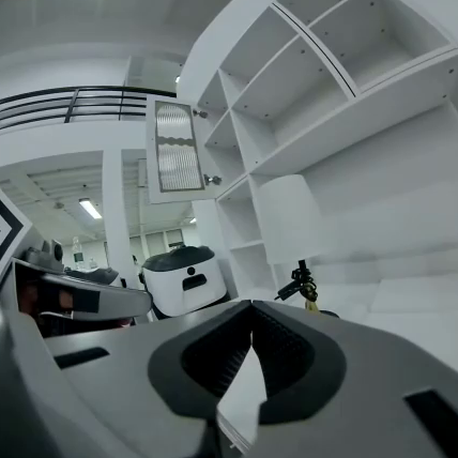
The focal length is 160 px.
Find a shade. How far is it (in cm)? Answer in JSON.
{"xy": [290, 222], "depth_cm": 30.6}
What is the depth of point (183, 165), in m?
0.697
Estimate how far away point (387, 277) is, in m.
0.442
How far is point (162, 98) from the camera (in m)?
0.675
